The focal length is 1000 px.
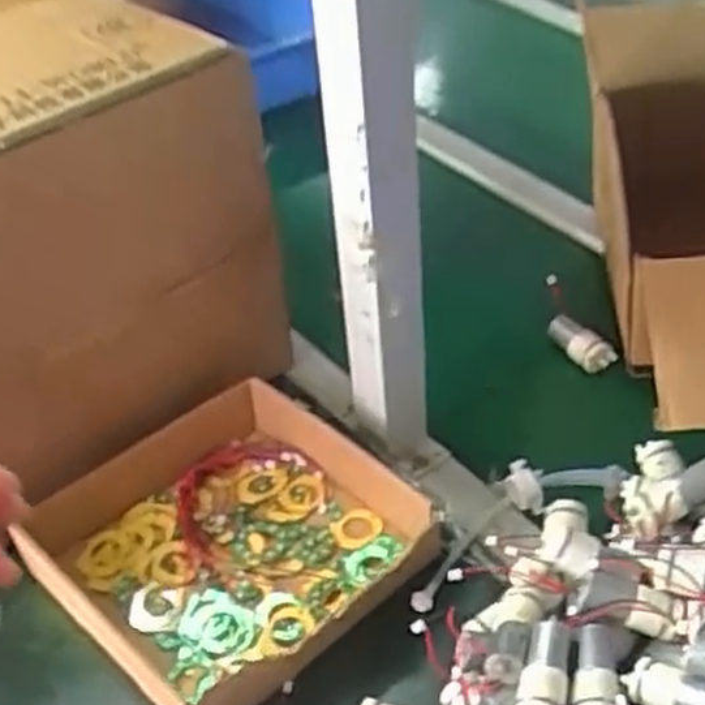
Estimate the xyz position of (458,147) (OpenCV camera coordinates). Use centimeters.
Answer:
(12.1, -22.6, 114.8)

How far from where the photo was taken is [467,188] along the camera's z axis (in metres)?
1.14

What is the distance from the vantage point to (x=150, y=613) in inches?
26.24

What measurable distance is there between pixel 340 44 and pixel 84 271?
10.30 inches

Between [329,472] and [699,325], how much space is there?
1.562 ft

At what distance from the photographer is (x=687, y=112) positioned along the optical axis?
1057mm

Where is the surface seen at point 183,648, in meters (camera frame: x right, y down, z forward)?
(-0.110, 0.193, 0.642)

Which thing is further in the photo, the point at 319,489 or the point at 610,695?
the point at 319,489

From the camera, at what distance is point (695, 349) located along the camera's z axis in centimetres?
103.8

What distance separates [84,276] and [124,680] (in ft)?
0.92

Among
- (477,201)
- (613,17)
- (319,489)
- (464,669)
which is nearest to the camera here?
(464,669)

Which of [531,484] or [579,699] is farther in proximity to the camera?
[531,484]

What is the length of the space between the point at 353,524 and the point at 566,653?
0.21 metres

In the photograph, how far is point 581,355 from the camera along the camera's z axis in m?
0.85

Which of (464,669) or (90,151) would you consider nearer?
(464,669)

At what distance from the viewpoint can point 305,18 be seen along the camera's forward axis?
4.006 ft

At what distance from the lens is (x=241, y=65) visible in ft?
2.24

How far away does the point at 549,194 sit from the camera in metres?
1.06

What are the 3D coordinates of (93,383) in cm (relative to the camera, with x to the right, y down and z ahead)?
(-19.0, 2.5, 75.6)

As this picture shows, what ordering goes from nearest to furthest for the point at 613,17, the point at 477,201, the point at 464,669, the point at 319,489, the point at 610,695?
1. the point at 610,695
2. the point at 464,669
3. the point at 319,489
4. the point at 613,17
5. the point at 477,201

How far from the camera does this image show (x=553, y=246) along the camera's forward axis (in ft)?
3.41

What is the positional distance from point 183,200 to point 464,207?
500 mm

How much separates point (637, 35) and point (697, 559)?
623 mm
